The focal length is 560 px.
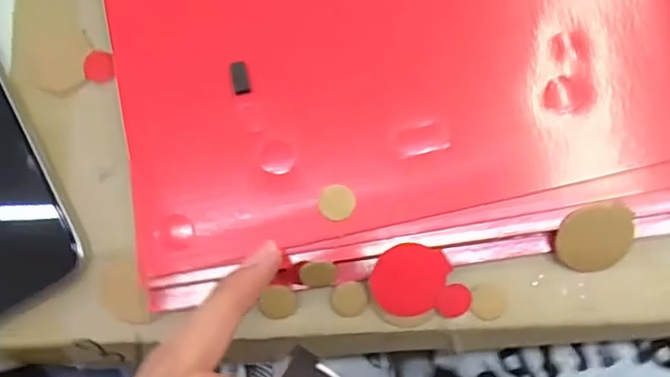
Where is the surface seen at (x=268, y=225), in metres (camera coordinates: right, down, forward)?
(-0.024, 0.014, 0.208)

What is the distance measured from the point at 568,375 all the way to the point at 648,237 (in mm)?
173

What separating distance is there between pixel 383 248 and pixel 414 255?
12 mm

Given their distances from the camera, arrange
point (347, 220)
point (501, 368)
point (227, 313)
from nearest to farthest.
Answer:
point (227, 313) → point (347, 220) → point (501, 368)

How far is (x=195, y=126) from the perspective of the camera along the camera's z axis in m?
0.21

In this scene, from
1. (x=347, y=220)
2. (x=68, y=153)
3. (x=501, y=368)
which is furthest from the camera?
(x=501, y=368)

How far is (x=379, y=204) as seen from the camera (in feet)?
0.69

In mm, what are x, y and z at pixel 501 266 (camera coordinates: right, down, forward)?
(63, 29, 214)

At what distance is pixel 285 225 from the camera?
0.21 meters

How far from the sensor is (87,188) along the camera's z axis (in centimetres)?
22.8

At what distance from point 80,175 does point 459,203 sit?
0.15 m

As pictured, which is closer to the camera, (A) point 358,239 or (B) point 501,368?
(A) point 358,239

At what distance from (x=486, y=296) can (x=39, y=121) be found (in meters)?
0.19

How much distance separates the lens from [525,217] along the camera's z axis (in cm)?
21.1

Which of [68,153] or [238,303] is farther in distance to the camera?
[68,153]

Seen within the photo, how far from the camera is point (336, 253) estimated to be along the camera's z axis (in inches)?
8.18

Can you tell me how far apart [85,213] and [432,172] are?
138 mm

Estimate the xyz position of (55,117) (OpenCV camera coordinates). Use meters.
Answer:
(-0.116, -0.030, 0.235)

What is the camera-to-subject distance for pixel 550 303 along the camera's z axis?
0.21m

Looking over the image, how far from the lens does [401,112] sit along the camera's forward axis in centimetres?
21.5

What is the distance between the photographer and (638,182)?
0.680 ft

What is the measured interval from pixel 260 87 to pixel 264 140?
2.2cm

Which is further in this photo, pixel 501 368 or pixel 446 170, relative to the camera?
pixel 501 368
